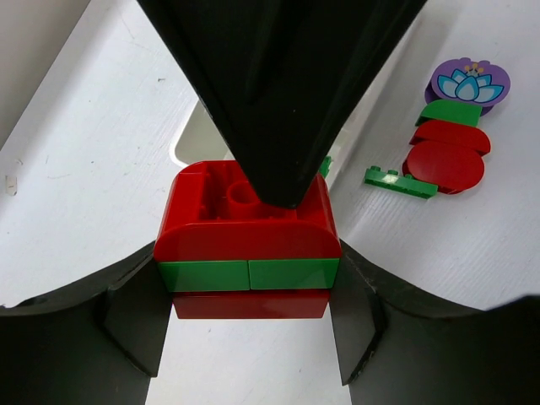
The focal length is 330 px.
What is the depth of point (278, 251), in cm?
10.7
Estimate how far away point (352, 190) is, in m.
0.340
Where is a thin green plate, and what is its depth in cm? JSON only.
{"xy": [401, 182], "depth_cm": 30.0}
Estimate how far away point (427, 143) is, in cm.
29.6
